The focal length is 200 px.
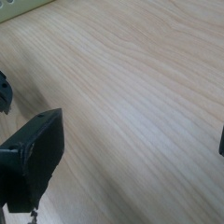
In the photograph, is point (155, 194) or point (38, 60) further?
point (38, 60)

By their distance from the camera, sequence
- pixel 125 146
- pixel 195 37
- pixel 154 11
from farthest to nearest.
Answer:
pixel 154 11, pixel 195 37, pixel 125 146

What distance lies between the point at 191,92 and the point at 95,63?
0.314 feet

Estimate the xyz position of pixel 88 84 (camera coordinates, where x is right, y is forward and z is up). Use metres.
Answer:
(-0.021, 0.185, 0.025)

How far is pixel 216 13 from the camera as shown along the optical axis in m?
0.228

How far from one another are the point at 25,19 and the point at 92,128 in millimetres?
205

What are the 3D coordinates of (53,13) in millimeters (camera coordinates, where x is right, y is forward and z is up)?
(-78, 274, 132)

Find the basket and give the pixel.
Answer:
(3, 8)

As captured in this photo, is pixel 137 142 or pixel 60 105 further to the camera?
pixel 60 105

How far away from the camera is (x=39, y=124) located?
7.7 cm

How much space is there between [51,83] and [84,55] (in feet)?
0.152

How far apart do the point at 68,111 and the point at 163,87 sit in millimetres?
82

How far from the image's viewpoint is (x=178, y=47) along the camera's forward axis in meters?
0.200

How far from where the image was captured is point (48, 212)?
4.89 inches

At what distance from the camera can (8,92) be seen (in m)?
0.132

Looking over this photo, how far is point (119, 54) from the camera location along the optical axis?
204 millimetres

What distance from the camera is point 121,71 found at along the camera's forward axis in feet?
0.621

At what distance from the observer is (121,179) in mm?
130
